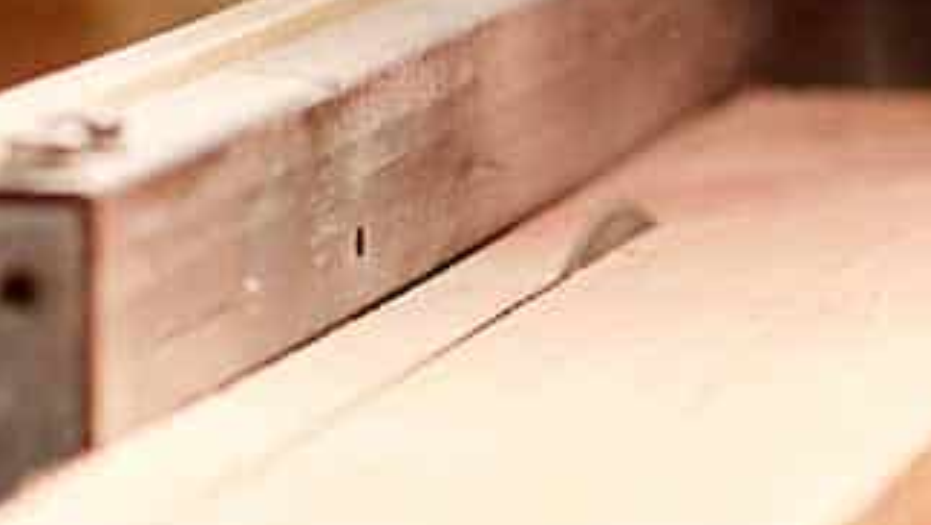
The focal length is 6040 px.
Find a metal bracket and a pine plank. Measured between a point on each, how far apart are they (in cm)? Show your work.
Metal bracket: at (18, 341), depth ≈ 131.3 cm
Pine plank: at (566, 457), depth ≈ 130.6 cm
Offset in the image plane ≈ 12.2 cm
Depth offset = 131.3 − 130.6 = 0.7 cm
Total distance = √(offset in the image plane² + depth offset²) = √(12.2² + 0.7²) = 12.2 cm
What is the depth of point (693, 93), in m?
1.87
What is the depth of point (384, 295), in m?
1.51
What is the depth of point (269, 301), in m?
1.42
